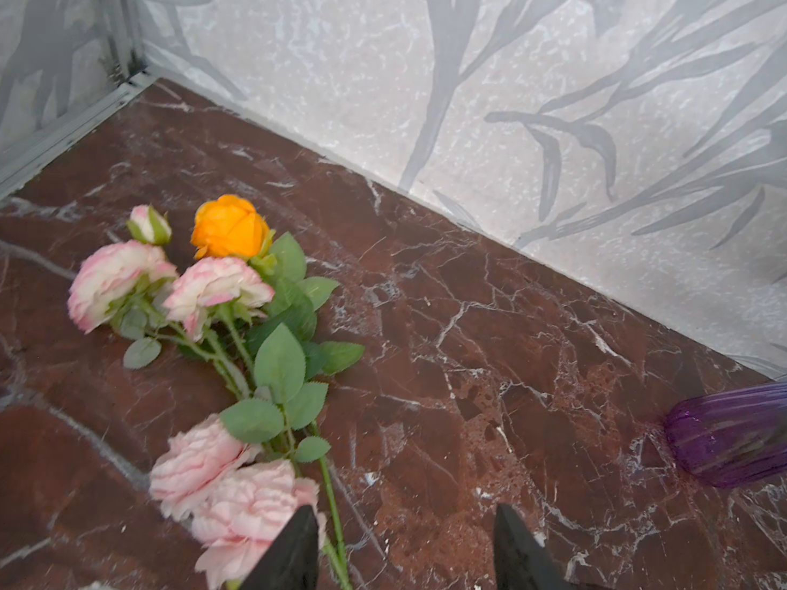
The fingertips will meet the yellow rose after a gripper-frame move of 6.0 inches left, 0.2 inches up and 10.6 inches forward.
